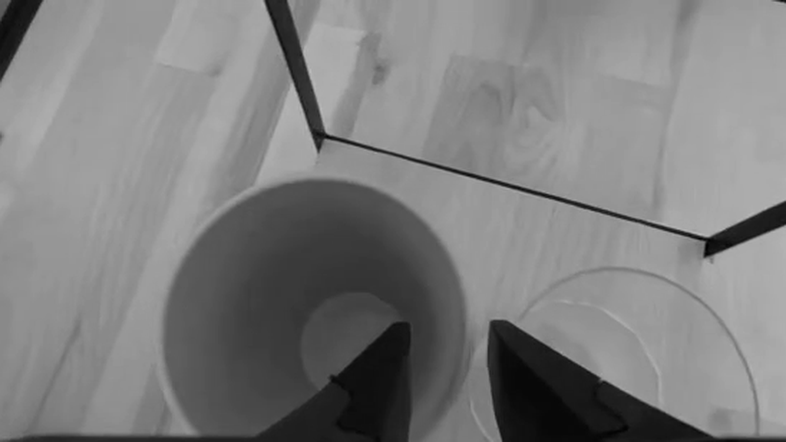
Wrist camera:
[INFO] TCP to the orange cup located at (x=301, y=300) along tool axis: 1.8 inches
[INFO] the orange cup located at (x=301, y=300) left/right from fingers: Left by 1.8 inches
